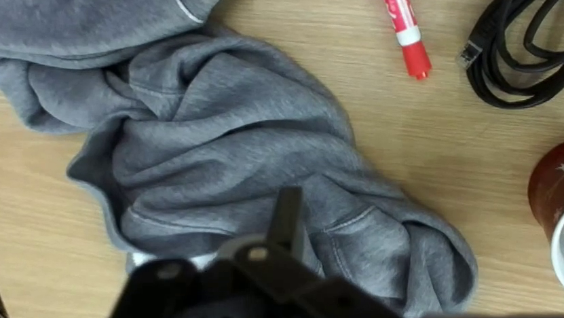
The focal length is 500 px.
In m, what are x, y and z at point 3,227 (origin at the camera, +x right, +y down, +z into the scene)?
(-0.277, 0.069, 0.541)

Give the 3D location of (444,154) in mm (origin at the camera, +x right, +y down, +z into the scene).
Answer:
(128, -3, 381)

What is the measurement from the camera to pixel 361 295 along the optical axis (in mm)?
93

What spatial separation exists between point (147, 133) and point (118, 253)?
0.604 feet

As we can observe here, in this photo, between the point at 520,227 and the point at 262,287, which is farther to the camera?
the point at 520,227

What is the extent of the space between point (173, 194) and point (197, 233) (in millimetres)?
33

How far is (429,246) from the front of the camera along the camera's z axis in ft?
1.173

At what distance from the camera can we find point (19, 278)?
0.560 meters

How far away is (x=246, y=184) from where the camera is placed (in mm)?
372

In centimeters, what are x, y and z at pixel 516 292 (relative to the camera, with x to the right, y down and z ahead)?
(19.8, 11.3, 40.4)

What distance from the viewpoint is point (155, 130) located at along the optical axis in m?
0.369

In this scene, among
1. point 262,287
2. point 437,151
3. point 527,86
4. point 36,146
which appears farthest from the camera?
point 36,146

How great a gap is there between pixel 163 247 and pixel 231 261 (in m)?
0.269

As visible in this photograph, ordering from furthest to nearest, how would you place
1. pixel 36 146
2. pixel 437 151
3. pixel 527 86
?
1. pixel 36 146
2. pixel 437 151
3. pixel 527 86

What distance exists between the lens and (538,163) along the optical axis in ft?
1.184

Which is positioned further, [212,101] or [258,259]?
[212,101]

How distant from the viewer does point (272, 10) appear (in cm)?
38.3

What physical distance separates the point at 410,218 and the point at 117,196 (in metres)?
0.223

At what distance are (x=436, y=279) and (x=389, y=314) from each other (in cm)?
29.5

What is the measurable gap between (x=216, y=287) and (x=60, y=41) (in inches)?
12.74

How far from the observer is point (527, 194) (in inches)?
14.58

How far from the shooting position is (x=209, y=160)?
362 mm
